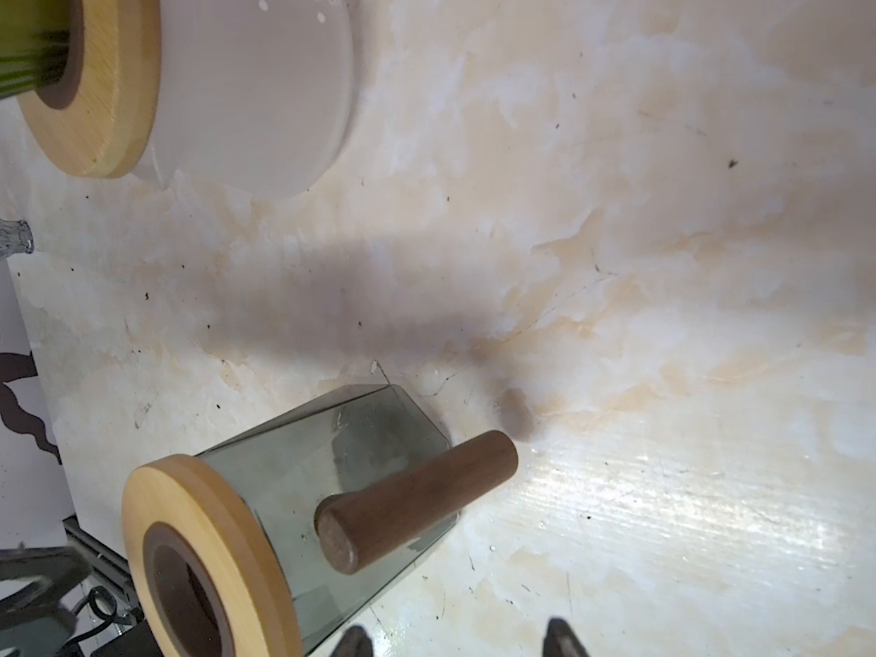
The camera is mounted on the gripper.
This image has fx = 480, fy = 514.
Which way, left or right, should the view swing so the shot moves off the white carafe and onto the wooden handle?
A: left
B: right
B
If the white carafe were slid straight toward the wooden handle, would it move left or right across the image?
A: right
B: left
A
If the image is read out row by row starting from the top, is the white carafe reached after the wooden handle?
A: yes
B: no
B
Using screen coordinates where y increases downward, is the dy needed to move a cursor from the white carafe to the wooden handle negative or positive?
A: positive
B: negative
A
